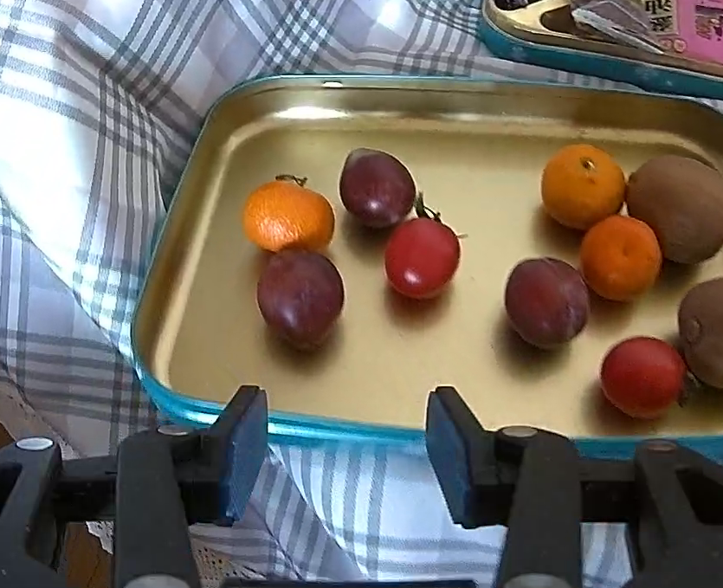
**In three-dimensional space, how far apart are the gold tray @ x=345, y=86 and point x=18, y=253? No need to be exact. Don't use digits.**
two hundred one millimetres

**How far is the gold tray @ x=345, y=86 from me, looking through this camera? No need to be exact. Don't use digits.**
three hundred fifty-six millimetres

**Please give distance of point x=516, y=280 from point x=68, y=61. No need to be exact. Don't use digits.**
two hundred ten millimetres

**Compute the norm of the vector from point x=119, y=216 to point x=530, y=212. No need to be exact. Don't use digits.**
two hundred three millimetres

